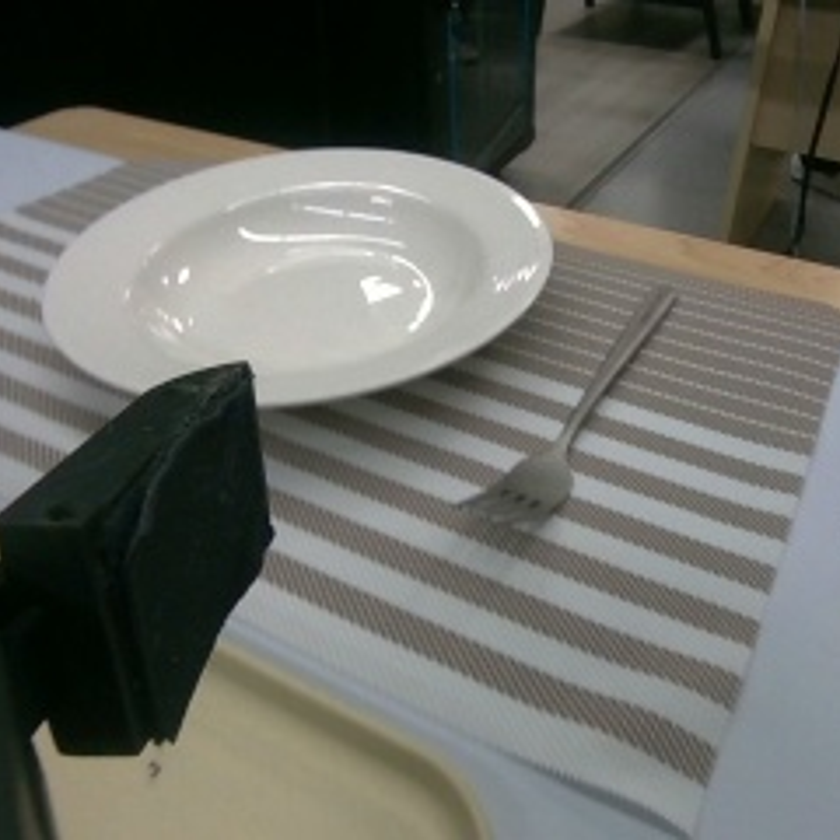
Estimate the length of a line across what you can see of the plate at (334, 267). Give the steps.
True span ≈ 20.5 cm
Edges: (48, 327), (543, 229)
Apparent span = √((543 − 48)² + (327 − 229)²) = 505 px
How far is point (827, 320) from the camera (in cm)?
36.6
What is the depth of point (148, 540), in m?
0.07
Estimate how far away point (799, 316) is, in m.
0.36
